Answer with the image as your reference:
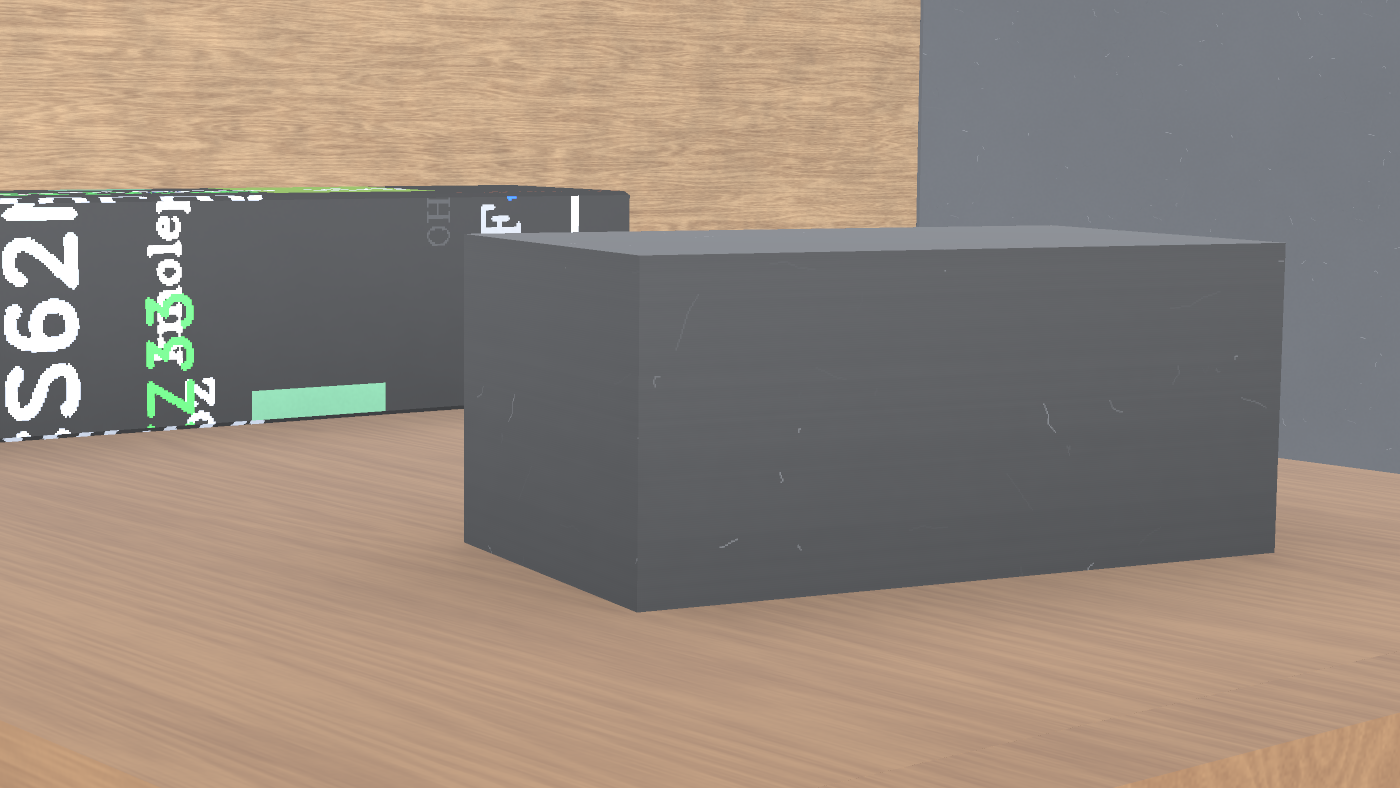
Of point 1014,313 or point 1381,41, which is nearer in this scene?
point 1014,313

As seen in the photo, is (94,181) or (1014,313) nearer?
(1014,313)

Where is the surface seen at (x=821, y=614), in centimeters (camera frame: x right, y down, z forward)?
(1.4, 2.6, 29.1)

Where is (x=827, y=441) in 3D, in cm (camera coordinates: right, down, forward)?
(1.5, 0.6, 30.1)

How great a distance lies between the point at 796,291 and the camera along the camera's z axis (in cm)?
29.7

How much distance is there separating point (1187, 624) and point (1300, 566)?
0.145 feet

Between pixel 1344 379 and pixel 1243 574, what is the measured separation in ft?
1.38

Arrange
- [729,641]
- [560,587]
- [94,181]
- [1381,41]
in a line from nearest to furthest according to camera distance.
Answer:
[729,641] < [560,587] < [1381,41] < [94,181]

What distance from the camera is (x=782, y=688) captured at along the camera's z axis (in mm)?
254

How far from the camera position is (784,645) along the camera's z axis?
10.79 inches

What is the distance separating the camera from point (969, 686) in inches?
10.05

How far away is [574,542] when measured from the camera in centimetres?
30.6

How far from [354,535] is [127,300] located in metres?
0.12

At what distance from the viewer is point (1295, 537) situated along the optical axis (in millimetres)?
348

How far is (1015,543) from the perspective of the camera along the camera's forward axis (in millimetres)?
315

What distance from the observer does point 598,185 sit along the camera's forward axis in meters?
3.95

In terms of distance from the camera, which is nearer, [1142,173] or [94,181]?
[1142,173]

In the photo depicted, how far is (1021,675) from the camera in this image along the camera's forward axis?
0.26m

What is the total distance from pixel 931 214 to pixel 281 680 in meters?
0.48

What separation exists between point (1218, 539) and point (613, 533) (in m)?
0.09

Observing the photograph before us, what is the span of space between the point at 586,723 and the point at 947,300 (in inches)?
3.57

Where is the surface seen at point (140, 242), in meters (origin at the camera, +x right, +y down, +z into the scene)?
(-0.099, -0.027, 0.443)

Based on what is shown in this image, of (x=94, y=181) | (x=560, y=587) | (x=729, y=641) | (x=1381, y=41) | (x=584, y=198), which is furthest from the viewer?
(x=94, y=181)
